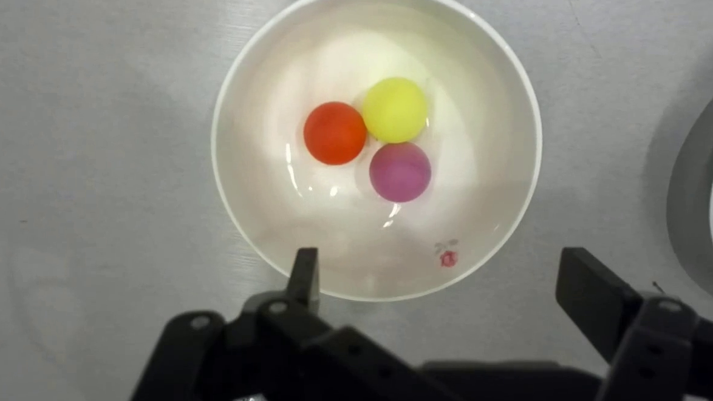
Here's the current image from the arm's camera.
Is it pixel x=277, y=284 or the purple ball at x=399, y=173 that's closer to the camera? Reply in plain English.
Between the purple ball at x=399, y=173 and pixel x=277, y=284, the nearer to the camera turns out to be the purple ball at x=399, y=173.

So how far away from us is pixel x=455, y=130 in this picture? Reply in plain English.
The camera is separated from pixel x=455, y=130 by 11.2 in.

please estimate depth for pixel x=629, y=333
Reply in plain English.
The camera sees pixel x=629, y=333 at a depth of 3.8 in.

Estimate how far from the lens the red ball at x=335, y=133 is. Reply in plain English.
From where the picture was taken, the red ball at x=335, y=133 is about 10.4 in away.

Give me the direct distance from pixel x=160, y=42 to pixel x=455, y=130. Reply in plain English.
The straight-line distance between pixel x=160, y=42 and pixel x=455, y=130 is 7.9 in.

